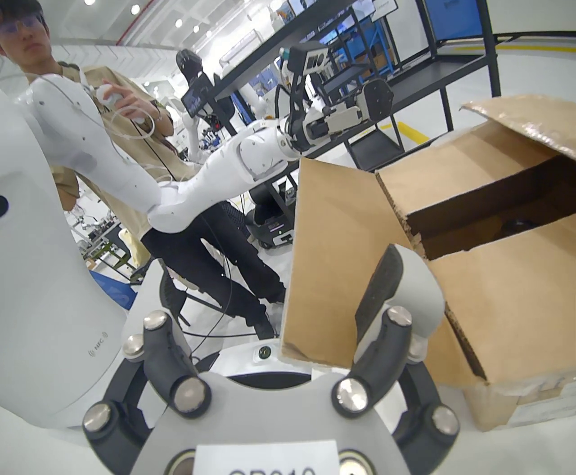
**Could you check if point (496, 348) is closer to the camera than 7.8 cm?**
no

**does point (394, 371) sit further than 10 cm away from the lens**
no

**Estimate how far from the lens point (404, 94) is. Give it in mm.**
about 670 mm

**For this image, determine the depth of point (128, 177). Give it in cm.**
about 48.2 cm

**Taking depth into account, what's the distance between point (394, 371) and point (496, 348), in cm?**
about 12.8 cm

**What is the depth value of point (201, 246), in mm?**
about 894 mm

